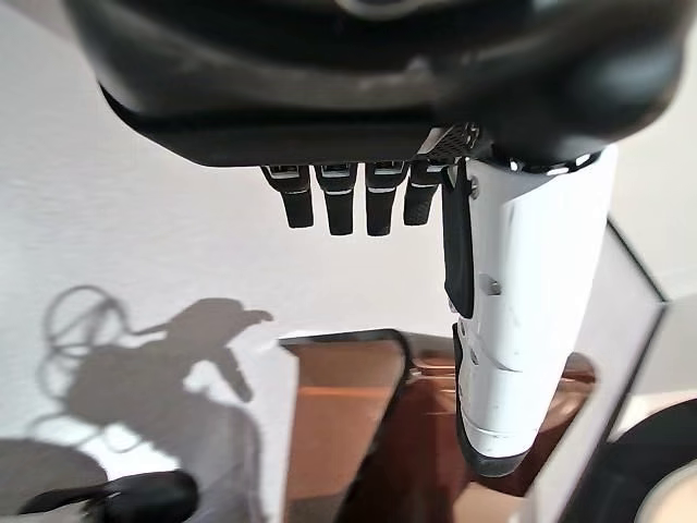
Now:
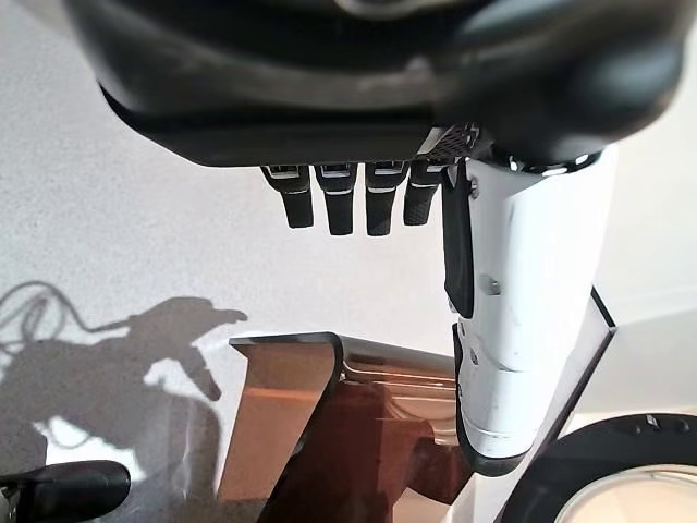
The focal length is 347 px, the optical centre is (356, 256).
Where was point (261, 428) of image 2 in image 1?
[316, 427]
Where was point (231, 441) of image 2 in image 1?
[291, 440]
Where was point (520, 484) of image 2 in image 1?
[586, 474]
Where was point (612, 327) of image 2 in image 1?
[663, 302]
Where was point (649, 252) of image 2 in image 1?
out of view
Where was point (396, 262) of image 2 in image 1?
[433, 251]
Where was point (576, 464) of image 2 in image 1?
[655, 450]
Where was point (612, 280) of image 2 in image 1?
[660, 253]
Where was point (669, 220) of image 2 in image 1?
out of view
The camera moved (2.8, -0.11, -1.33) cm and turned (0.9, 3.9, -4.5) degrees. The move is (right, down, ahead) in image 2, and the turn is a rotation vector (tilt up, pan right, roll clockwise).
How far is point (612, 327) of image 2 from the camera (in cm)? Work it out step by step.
Same point in image 1: (663, 302)
Lens distortion: small
Corrected for the turn = (663, 302) rotated by (-0.9, -3.9, 4.5) degrees = (620, 327)
Shift in x = 620 - 612 = 8 px, too small to triangulate
Depth ≈ 151.5 cm
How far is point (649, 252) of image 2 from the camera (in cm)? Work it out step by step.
Same point in image 1: out of view, so can't triangulate
Depth ≈ 135.2 cm
